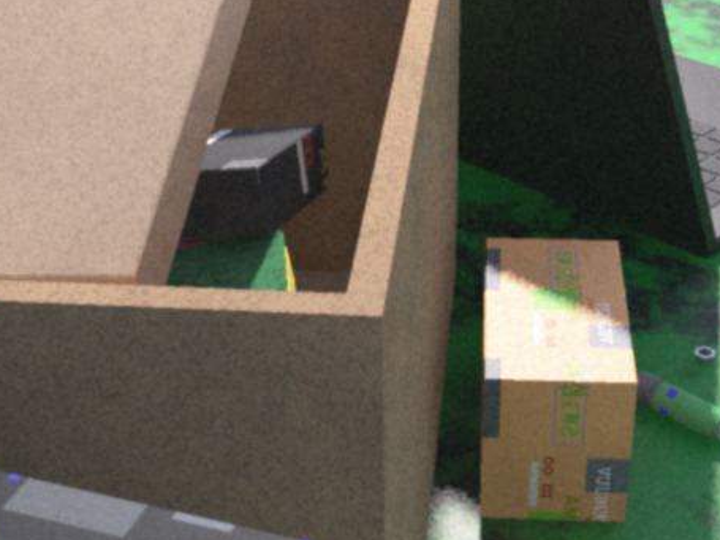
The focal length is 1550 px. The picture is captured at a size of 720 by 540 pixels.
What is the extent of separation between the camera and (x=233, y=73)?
78.7cm

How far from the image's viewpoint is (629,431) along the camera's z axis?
0.633 m

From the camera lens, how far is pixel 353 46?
0.773 meters

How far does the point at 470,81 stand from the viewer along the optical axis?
87.9cm

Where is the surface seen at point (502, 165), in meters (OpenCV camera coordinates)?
(0.085, -0.063, 0.929)

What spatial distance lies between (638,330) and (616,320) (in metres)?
0.132

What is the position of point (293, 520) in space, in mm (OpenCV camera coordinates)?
(-18, 69, 425)

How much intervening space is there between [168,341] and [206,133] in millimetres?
150

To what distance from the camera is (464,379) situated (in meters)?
0.753

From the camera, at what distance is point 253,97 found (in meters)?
0.792

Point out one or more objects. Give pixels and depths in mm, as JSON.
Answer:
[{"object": "box", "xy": [556, 382], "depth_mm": 623}, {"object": "laptop", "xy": [617, 103], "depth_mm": 793}, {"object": "battery", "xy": [684, 407], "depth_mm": 709}]

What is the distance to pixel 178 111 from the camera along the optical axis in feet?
1.700

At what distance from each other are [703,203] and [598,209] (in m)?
0.085

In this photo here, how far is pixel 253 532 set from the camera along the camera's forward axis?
0.774 ft
